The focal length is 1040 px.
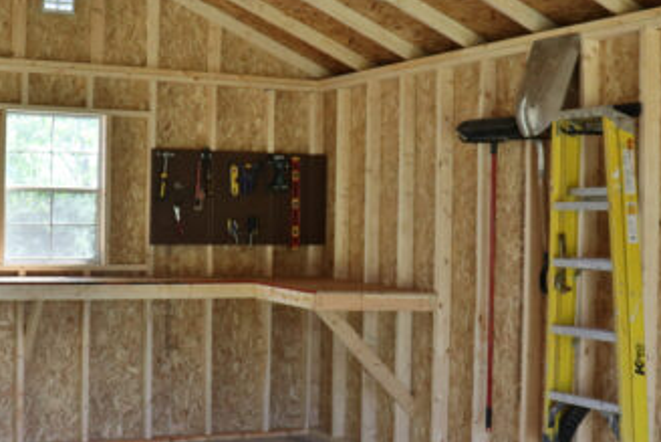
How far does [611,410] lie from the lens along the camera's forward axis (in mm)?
5081

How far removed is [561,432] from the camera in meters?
5.32

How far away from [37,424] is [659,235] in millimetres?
4698

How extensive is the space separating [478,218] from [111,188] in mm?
2882

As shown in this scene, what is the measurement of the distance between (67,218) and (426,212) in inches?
103

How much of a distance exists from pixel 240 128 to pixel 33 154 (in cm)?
161

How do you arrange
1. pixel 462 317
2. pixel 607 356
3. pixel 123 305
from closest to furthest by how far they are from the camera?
1. pixel 607 356
2. pixel 462 317
3. pixel 123 305

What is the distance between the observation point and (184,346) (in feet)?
26.2

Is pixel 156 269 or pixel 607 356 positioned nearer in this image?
pixel 607 356

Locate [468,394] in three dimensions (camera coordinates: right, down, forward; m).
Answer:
(0.86, 1.08, 6.52)

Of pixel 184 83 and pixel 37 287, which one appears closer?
pixel 37 287

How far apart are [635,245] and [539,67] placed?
1.20 m

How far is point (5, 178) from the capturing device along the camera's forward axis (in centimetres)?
735

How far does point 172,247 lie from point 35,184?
3.69 ft

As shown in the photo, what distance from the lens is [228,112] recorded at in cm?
811

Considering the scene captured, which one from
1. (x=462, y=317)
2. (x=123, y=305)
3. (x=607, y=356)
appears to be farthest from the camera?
(x=123, y=305)

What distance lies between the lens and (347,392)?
8.00m

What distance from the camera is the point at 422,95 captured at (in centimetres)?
702

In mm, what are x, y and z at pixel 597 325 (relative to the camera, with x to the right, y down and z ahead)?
(1391, 545, 5445)

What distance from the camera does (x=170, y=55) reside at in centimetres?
796

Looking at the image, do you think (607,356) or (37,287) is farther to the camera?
(37,287)

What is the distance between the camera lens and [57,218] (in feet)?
24.8

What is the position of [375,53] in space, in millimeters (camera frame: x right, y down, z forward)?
(332, -1225, 7602)
